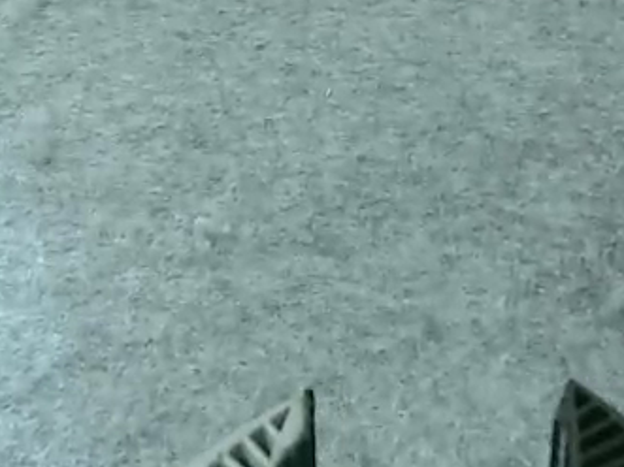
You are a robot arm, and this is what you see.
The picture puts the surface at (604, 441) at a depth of 4.5 in.
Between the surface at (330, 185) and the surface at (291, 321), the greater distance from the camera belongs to the surface at (330, 185).
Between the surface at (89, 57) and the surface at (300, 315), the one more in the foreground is the surface at (300, 315).
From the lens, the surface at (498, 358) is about 10.6 in away.
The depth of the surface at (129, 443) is 10.5 in.
